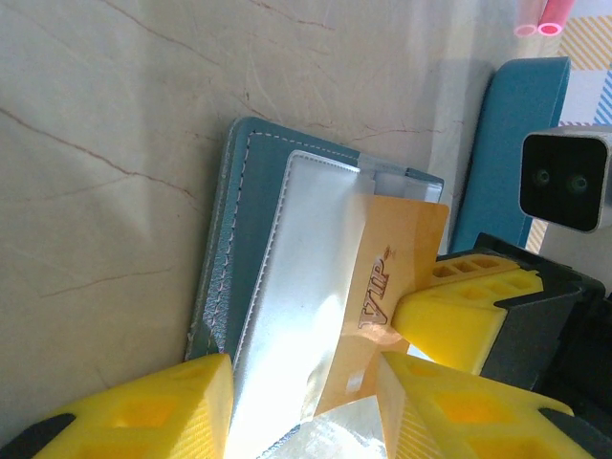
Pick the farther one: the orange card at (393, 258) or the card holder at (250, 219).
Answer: The orange card is farther.
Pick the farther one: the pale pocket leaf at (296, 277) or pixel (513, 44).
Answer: Pixel (513, 44) is farther.
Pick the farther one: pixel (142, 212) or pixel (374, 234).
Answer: Pixel (374, 234) is farther.
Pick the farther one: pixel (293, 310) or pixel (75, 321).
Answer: Pixel (293, 310) is farther.
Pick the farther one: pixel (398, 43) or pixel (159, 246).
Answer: Pixel (398, 43) is farther.
